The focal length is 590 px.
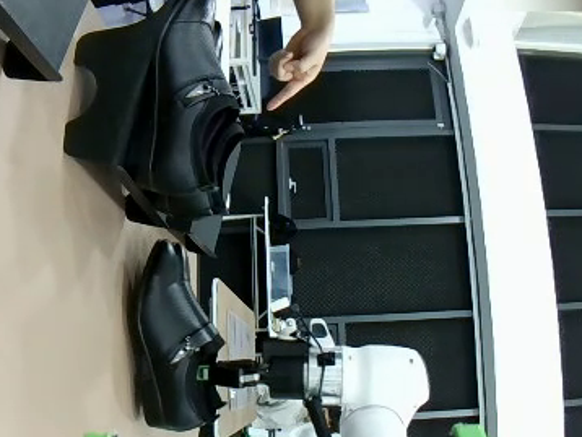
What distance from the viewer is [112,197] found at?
2.518ft

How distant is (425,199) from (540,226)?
102.1 centimetres

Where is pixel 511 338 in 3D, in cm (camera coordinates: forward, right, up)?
(405.6, 162.1, -85.8)

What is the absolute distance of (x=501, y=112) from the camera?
4.592 meters

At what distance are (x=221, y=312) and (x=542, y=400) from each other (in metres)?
2.916

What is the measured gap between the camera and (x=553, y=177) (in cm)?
446.4

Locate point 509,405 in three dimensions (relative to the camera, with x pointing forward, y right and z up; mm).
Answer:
(3920, 1594, -1328)

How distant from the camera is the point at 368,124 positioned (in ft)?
16.908

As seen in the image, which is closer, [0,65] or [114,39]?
[0,65]

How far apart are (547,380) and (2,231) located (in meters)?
4.214

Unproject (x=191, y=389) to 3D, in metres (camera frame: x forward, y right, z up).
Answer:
(0.783, -0.139, -0.234)

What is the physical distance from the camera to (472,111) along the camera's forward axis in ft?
15.205

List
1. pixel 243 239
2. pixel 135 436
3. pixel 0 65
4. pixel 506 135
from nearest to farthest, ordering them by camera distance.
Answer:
pixel 0 65 < pixel 135 436 < pixel 506 135 < pixel 243 239

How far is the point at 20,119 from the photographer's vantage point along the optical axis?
1.683 ft

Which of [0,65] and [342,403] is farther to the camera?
[342,403]

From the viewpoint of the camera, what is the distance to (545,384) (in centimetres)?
391.7

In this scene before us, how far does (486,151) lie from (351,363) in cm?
405.3

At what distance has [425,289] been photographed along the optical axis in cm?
465.2

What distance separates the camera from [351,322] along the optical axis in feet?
15.289

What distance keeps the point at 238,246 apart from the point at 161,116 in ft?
14.280

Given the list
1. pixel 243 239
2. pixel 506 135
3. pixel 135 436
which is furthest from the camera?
pixel 243 239

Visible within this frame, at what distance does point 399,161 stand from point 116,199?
14.456 feet

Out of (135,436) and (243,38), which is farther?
(243,38)
